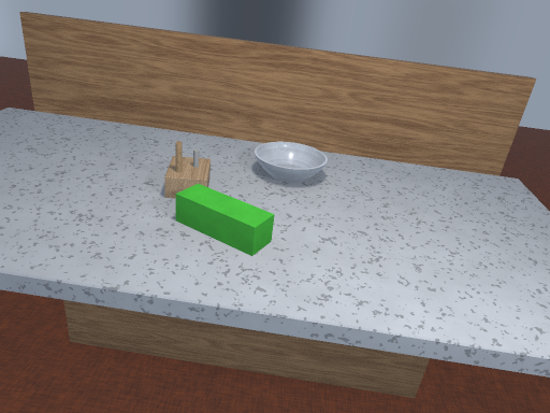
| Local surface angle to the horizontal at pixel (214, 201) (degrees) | 0 degrees |
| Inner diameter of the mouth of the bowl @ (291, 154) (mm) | 131 mm |
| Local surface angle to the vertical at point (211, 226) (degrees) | 0 degrees |
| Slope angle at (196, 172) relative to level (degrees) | 0 degrees |
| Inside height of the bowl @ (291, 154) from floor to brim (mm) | 35 mm |
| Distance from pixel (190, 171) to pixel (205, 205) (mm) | 136 mm |
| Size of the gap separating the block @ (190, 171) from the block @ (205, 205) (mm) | 32 mm |
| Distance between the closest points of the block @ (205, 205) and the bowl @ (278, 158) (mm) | 154 mm |
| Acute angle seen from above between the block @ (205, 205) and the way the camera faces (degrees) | 61 degrees |
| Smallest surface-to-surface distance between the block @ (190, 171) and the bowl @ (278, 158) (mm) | 84 mm |
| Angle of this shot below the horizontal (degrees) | 28 degrees |
